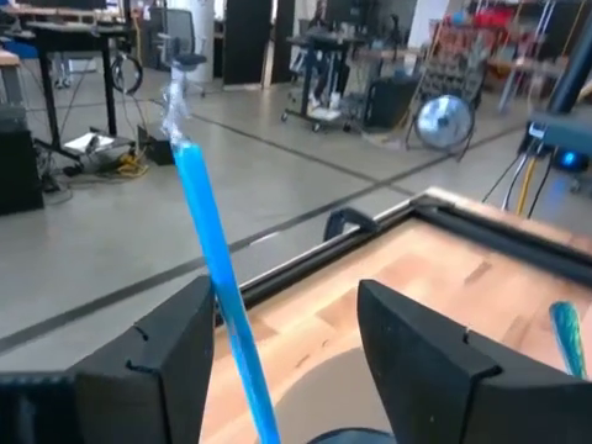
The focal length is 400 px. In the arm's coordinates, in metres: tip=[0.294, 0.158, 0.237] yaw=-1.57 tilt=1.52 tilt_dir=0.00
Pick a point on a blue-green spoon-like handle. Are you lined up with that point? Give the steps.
Blue-green spoon-like handle: pixel (565, 321)
Going straight down, the gripper lands: below the picture
Offset right in the picture ≈ 0.226 m
Offset up in the picture ≈ 0.145 m
Picture right, in the arm's axes = (cos(yaw), sin(yaw)) = (cos(-1.57), sin(-1.57)) = (0.001, -1.000)
Picture up, in the arm's axes = (-sin(yaw), cos(yaw)) = (1.000, 0.001)
Move = offset right × picture right + offset up × picture up = 0.226 × (0.001, -1.000) + 0.145 × (1.000, 0.001) = (0.145, -0.226) m
Goal = tip + move = (0.294, 0.158) + (0.145, -0.226) = (0.439, -0.068) m
Distance to move = √(0.145² + (-0.226)²) = 0.269 m
Lined up (within 0.02 m)? 0.269 ≥ 0.02, so no
